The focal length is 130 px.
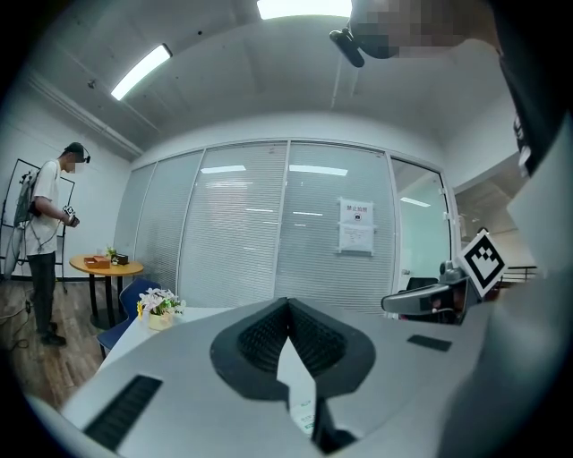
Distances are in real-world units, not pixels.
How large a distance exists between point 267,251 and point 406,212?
1508 millimetres

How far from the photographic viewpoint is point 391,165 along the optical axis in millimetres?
1202

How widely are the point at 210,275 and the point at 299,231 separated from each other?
102.4 cm

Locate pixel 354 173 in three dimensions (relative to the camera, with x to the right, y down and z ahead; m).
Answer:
(0.697, -0.580, 1.238)

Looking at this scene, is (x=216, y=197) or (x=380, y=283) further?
(x=216, y=197)

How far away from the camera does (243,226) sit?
128.8cm

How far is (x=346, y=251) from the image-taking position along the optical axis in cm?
113.8

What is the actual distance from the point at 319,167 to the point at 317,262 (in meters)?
0.93

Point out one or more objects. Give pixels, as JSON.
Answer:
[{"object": "pack", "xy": [306, 418]}]

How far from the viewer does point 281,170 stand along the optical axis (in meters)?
1.32

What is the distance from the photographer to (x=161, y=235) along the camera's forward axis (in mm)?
1438

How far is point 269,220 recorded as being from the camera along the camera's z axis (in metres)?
1.26

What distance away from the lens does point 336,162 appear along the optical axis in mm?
1276

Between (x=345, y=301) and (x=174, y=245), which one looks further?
(x=174, y=245)

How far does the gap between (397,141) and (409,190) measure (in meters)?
0.67

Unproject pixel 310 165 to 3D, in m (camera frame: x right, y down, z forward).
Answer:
(0.241, -0.665, 1.299)

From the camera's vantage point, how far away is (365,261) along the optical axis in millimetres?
1107
